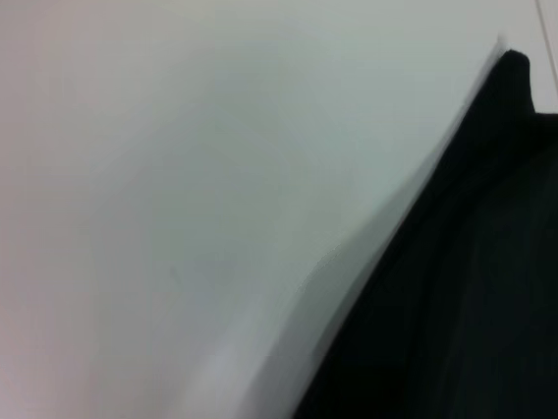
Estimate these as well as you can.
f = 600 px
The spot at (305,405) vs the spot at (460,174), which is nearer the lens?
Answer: The spot at (305,405).
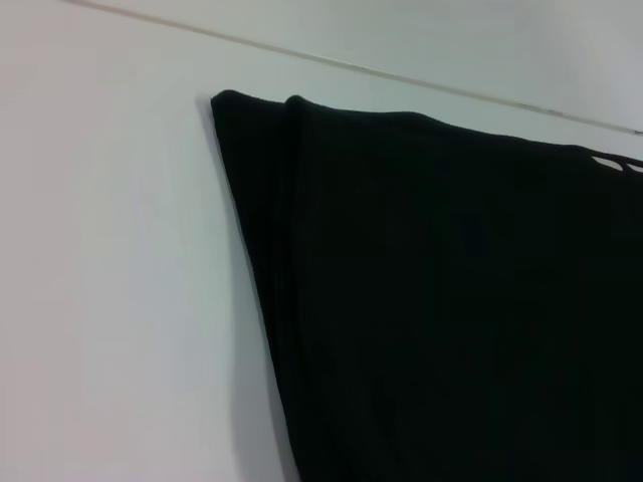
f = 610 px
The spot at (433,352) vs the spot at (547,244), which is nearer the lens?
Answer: The spot at (433,352).
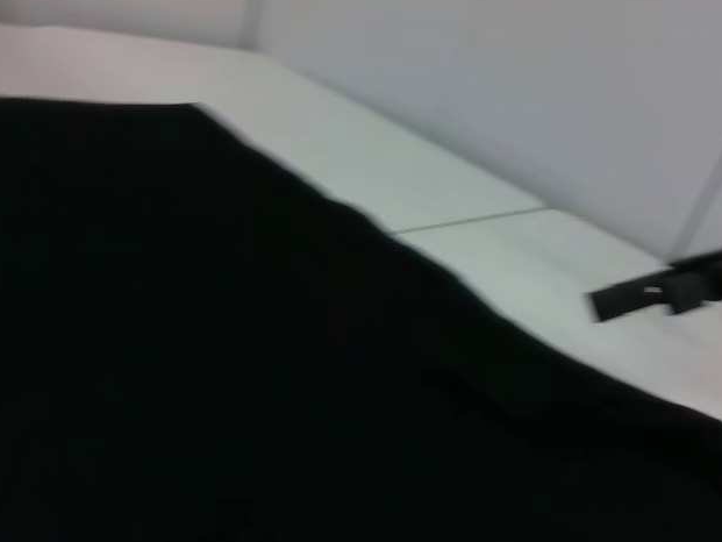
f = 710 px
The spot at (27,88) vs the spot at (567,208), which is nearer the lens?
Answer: The spot at (27,88).
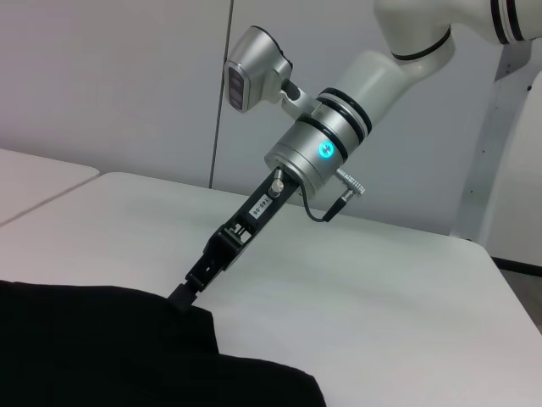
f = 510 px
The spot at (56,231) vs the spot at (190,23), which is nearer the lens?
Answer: The spot at (56,231).
